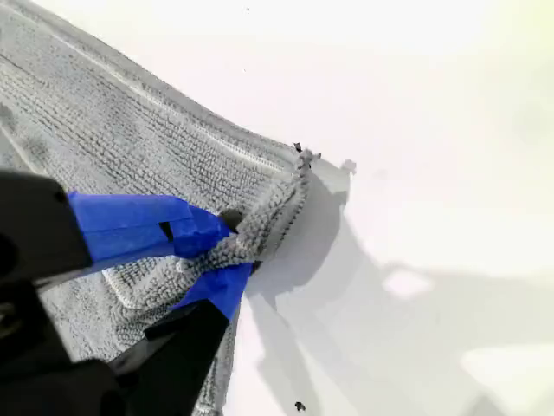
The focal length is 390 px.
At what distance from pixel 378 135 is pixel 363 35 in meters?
0.029

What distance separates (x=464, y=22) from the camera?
0.335 ft

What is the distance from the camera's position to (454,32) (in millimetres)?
104

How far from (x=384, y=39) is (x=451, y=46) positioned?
0.060 ft

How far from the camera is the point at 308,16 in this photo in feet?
0.404

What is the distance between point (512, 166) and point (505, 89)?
2.0 cm

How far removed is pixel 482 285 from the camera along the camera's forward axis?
110mm

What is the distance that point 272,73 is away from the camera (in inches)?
5.20

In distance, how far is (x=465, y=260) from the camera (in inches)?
4.37

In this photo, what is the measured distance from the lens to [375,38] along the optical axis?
0.374ft

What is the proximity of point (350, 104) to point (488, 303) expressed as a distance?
7.0cm

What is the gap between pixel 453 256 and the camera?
0.369ft

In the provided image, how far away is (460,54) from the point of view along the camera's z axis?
0.341 ft

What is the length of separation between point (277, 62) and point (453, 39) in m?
0.054

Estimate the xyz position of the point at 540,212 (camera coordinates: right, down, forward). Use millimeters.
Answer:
(67, 1, 100)

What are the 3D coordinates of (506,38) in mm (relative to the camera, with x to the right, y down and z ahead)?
(57, -42, 98)

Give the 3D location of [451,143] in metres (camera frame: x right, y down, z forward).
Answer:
(0.047, -0.018, 0.108)

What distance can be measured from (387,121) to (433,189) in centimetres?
2.4
